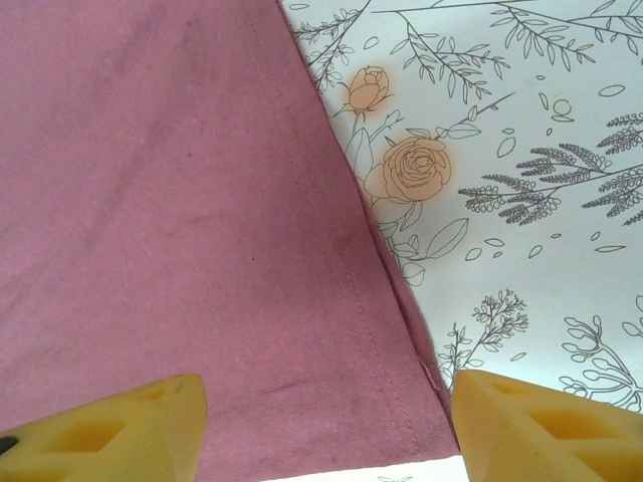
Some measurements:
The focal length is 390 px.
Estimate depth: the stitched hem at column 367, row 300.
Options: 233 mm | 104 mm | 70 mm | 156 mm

156 mm

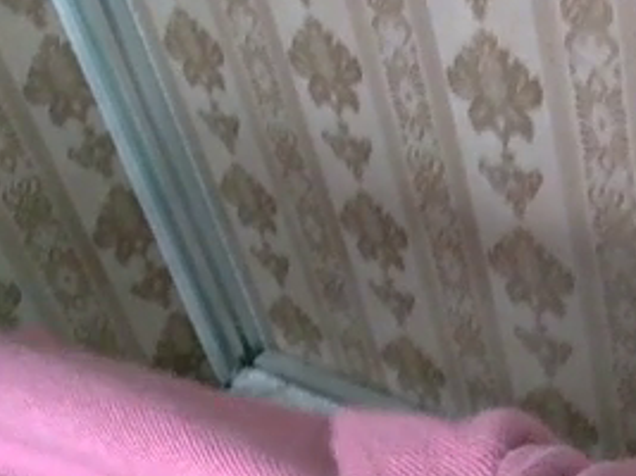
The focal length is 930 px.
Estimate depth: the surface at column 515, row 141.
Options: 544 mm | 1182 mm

544 mm

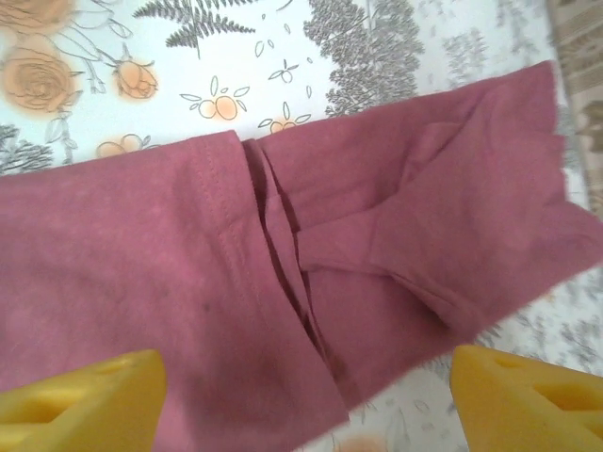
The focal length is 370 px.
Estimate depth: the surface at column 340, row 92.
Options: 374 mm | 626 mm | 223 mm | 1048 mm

223 mm

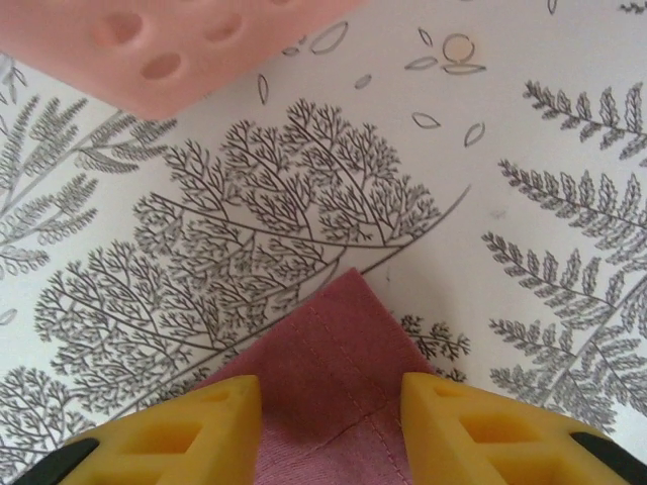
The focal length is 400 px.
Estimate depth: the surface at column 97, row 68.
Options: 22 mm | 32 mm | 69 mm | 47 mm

69 mm

